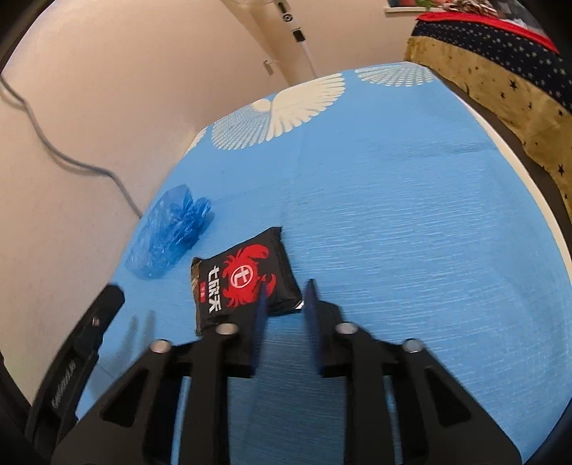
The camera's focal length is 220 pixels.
Ranking the spot at pixel (188, 57) and the spot at pixel (269, 259) by distance from the camera, which comes out farther?
1: the spot at pixel (269, 259)
2: the spot at pixel (188, 57)
Answer: 2
Could you estimate how far the spot at pixel (307, 388) is from the camera?
1: 20.2 cm
2: 9.2 cm
3: 13.6 cm
Answer: 2
So is the spot at pixel (251, 255) further from the camera than 20 cm, would you say?
1: No
2: Yes
Answer: 1
checking depth order, the spot at pixel (465, 151) or the spot at pixel (121, 355) nearer the camera?
1: the spot at pixel (121, 355)
2: the spot at pixel (465, 151)
Answer: 2
What is the distance between the camera and the spot at pixel (342, 154)?
1: 18.6 cm
2: 34.0 cm
Answer: 1
What's the spatial distance between the spot at pixel (188, 57) and the spot at pixel (251, 255)?
1: 29.3 cm
2: 246.1 cm
3: 59.5 cm
4: 121.0 cm
Answer: 3
Distance from the spot at pixel (269, 259) to the spot at pixel (465, 151)?
1: 9.8 cm
2: 17.6 cm
Answer: 2
